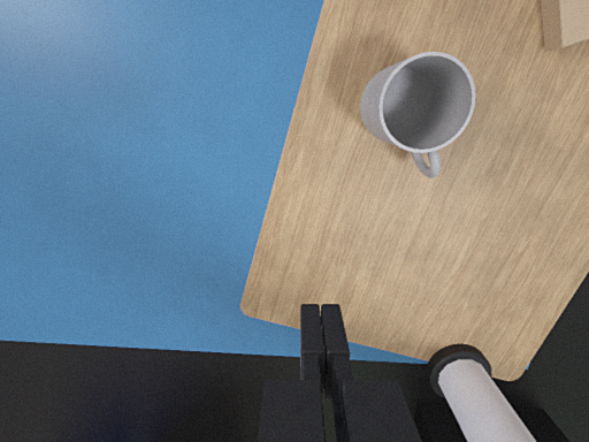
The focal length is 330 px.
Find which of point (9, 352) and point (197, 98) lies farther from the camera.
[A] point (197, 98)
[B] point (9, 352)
[B]
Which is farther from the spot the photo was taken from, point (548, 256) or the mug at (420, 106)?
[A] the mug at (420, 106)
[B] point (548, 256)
[B]
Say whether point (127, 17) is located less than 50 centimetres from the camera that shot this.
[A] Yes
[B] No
[A]
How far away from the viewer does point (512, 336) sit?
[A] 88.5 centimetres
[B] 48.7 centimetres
[B]
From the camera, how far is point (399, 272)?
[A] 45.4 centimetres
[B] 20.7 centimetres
[A]
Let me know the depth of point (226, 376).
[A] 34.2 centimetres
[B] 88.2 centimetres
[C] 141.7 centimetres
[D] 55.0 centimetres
[C]
